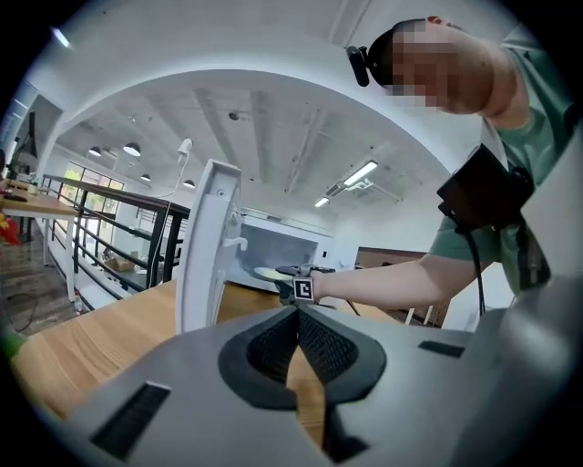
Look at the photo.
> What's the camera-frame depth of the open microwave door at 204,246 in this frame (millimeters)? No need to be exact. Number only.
111
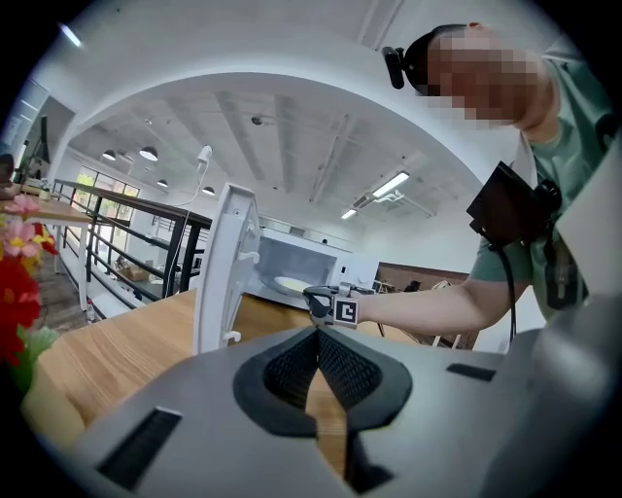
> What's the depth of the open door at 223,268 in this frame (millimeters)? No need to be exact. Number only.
142
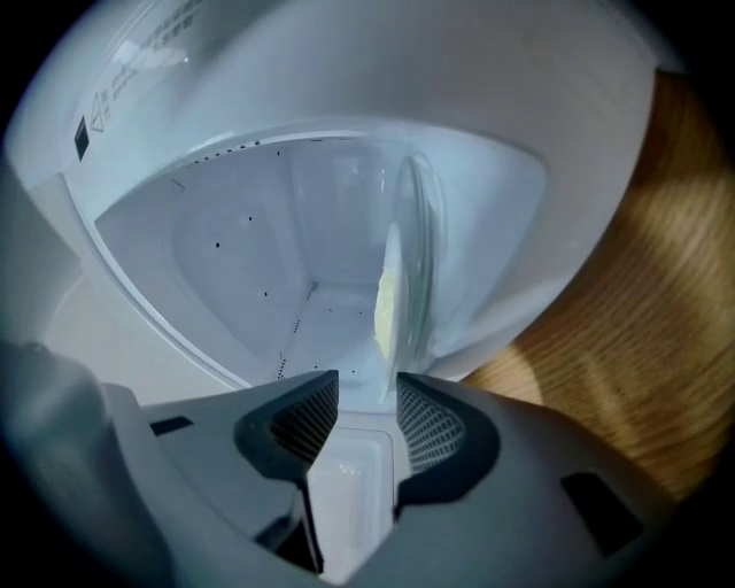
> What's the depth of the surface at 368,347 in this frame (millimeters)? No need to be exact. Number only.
304
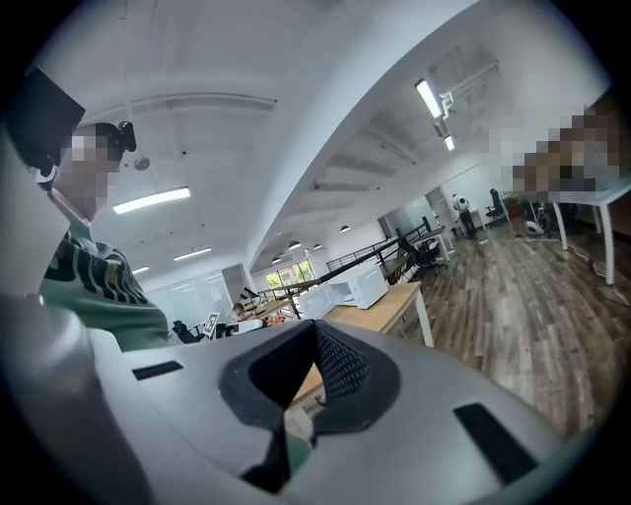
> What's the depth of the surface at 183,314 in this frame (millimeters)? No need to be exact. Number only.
3768
